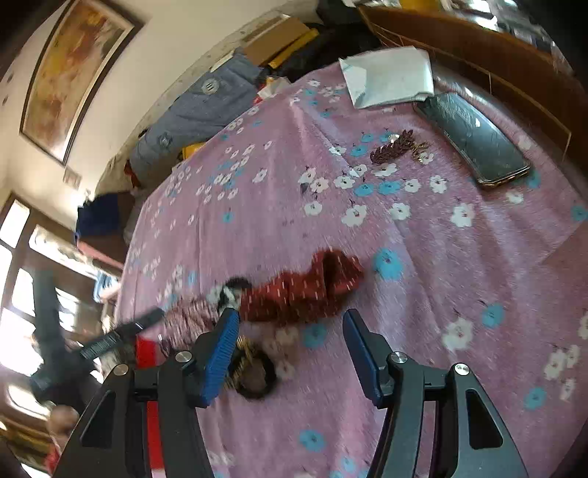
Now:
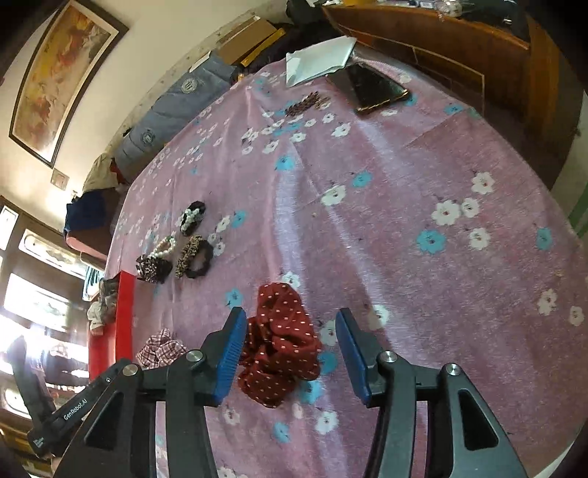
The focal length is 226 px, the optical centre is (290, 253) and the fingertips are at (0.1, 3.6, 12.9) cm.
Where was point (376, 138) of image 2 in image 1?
[507, 242]
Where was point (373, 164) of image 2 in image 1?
[509, 295]
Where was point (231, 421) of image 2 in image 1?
out of view
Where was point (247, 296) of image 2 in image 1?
[332, 444]
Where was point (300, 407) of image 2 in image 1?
out of view
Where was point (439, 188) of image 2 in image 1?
[556, 333]
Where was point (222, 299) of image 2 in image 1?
[295, 438]
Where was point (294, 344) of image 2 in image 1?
out of view
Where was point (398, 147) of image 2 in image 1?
[530, 265]
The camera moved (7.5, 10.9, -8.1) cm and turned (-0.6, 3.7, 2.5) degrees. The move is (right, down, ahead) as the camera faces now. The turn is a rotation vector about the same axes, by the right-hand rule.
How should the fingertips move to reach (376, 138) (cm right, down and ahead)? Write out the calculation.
Match in image 1: (507, 242)
Lens distortion: too large to triangulate
Estimated depth ≈ 21.0 cm
Right of the camera ≈ 9.3 cm
Down from the camera ≈ -12.6 cm
Offset = (right, down, depth) − fingertips = (9.3, -12.6, 21.0) − (0.1, 3.6, 12.9) = (9.2, -16.2, 8.1) cm
Between the fingers? no
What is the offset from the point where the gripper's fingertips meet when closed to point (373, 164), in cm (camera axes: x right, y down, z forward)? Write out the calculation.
Match in image 1: (509, 295)
Lens distortion: too large to triangulate
Estimated depth ≈ 20.0 cm
Right of the camera ≈ 8.2 cm
Down from the camera ≈ -8.8 cm
Offset = (right, down, depth) − fingertips = (8.2, -8.8, 20.0) − (0.1, 3.6, 12.9) = (8.1, -12.4, 7.1) cm
Between the fingers? no
